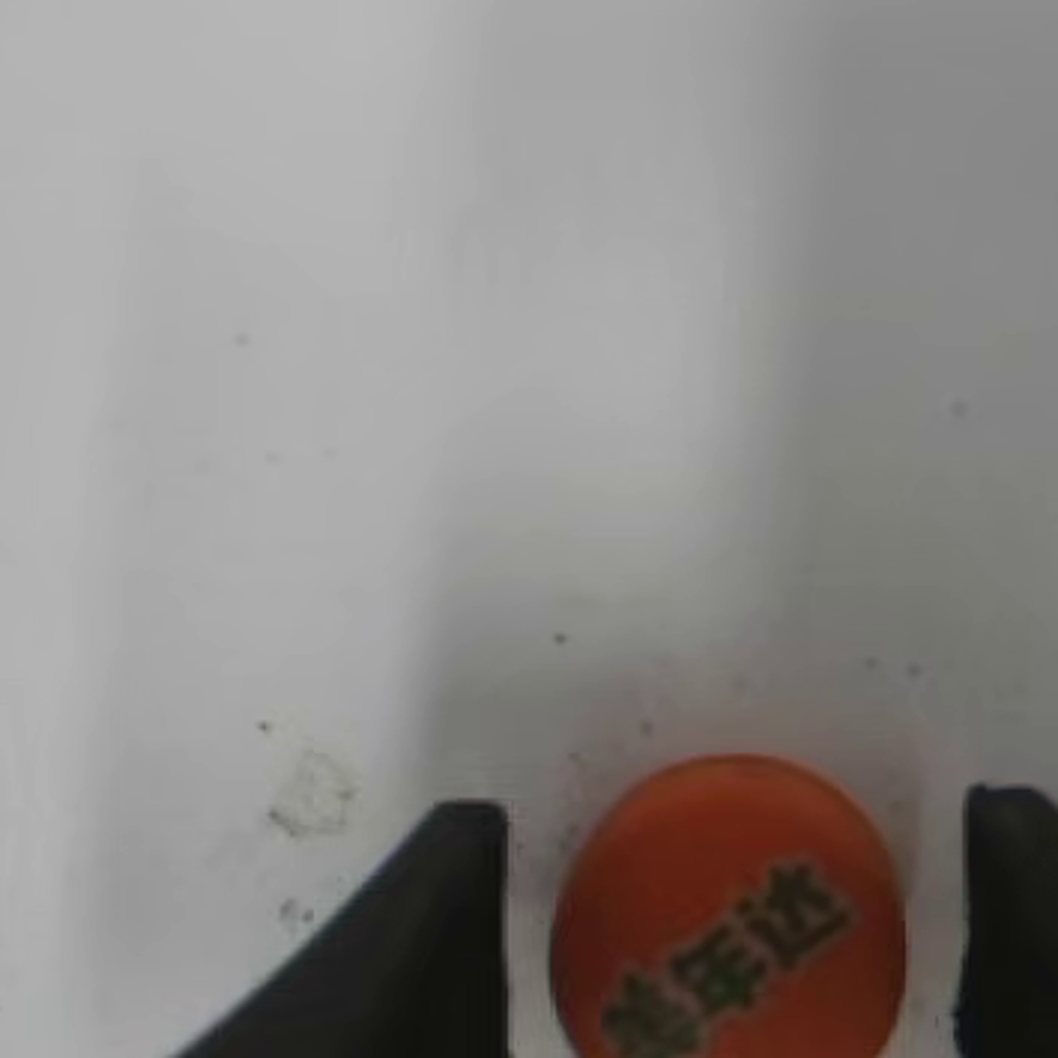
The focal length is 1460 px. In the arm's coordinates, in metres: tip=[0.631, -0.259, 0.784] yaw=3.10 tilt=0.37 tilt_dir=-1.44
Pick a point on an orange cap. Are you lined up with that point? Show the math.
Orange cap: at (730, 942)
Going straight down, the gripper lands at: (736, 910)
Error right in the image ≈ 0.000 m
Error up in the image ≈ 0.001 m
Image right, in the arm's axes = (cos(yaw), sin(yaw)) = (cos(3.10), sin(3.10)) = (-0.999, 0.042)
Image up, in the arm's axes = (-sin(yaw), cos(yaw)) = (-0.042, -0.999)
Move = error right · image right + error up · image up = 0.000 · (-0.999, 0.042) + 0.001 · (-0.042, -0.999) = (0.000, -0.001) m
New position = tip + move = (0.631, -0.259) + (0.000, -0.001) = (0.631, -0.260) m
Distance to move = √(0.000² + (-0.001)²) = 0.001 m
Lined up (within 0.02 m)? 0.001 < 0.02, so yes
